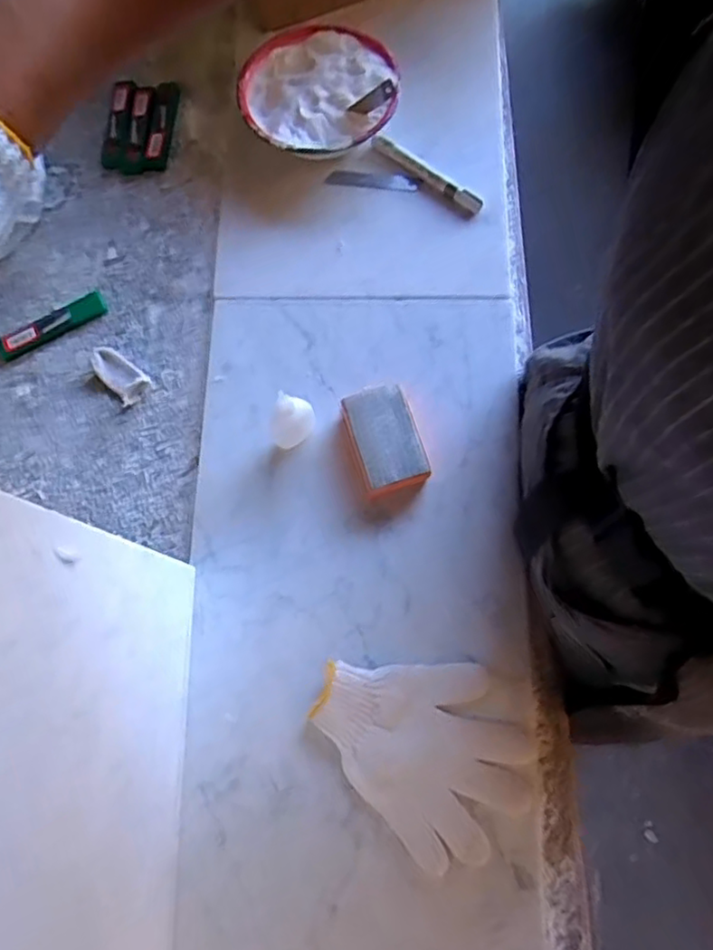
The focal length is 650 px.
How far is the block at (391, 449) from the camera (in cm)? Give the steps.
Edge pixels: (367, 389), (399, 491)
Actual size ≈ 10.0 cm
Size in the image = √((399 - 367)² + (491 - 389)²) = 107 px
Depth = focal length × actual size / size in the image = 650 × 10.0 / 107 = 60.7 cm
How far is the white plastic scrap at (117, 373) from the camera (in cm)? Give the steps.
Edge pixels: (94, 349), (140, 400)
Actual size ≈ 6.9 cm
Size in the image = √((140 - 94)² + (400 - 349)²) = 69 px
Depth = focal length × actual size / size in the image = 650 × 6.9 / 69 = 65.0 cm
